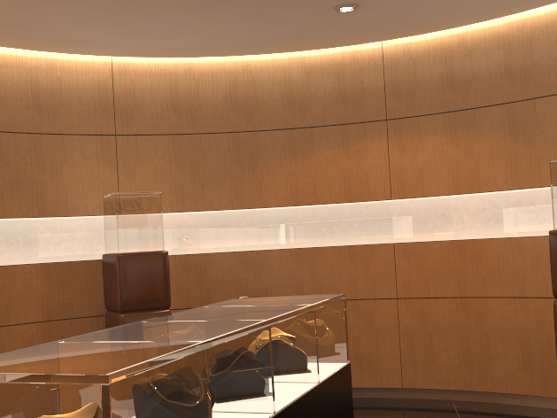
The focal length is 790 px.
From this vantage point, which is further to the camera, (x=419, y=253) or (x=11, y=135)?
(x=419, y=253)

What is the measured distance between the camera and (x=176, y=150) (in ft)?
24.5

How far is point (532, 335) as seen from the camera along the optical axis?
674 cm

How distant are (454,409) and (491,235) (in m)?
1.54

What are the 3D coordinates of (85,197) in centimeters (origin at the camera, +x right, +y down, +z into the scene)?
(-176, -10, 709)

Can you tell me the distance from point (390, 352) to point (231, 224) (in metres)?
1.92

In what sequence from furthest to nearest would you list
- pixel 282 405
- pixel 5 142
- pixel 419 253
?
pixel 419 253, pixel 5 142, pixel 282 405

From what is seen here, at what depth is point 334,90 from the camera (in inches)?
297

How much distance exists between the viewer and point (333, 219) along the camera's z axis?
7.52 meters

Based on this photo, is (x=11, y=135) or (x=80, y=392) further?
(x=11, y=135)

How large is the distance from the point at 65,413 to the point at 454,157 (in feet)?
18.6

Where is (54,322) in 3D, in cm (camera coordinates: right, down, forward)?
(-199, 101, 685)

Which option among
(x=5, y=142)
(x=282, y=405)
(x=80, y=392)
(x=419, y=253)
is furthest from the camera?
(x=419, y=253)

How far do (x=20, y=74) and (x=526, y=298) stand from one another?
4.77m

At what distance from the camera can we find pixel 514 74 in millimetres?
6833

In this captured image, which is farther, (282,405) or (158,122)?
(158,122)

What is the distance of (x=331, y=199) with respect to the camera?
7526 millimetres

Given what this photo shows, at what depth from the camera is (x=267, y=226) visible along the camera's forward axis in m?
7.57

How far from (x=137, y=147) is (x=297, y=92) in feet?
5.30

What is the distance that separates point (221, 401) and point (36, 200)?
4.72 metres

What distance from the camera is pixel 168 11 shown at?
596 cm

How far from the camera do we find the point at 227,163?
756cm

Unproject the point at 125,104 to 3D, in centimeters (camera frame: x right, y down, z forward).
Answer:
(-144, -98, 732)
